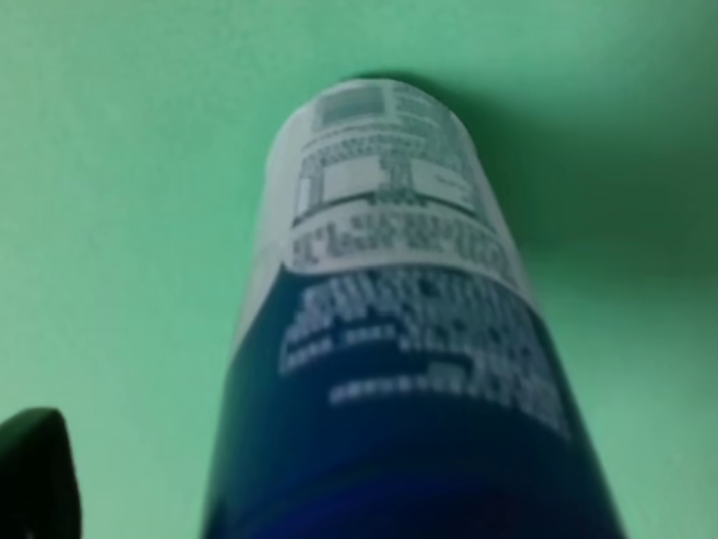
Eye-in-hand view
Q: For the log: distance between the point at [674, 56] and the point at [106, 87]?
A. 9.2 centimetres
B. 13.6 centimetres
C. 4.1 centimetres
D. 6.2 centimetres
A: B. 13.6 centimetres
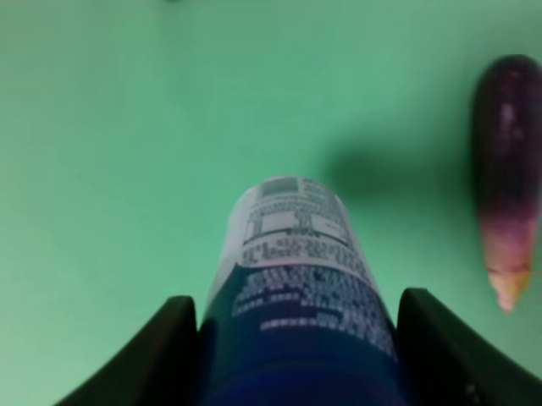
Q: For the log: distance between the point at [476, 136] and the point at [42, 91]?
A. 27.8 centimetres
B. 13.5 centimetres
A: A. 27.8 centimetres
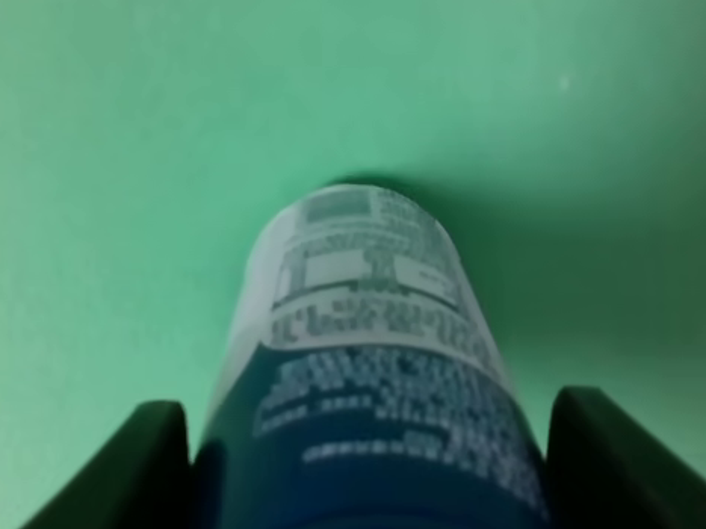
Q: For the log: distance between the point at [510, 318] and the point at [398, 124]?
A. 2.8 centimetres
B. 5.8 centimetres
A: B. 5.8 centimetres
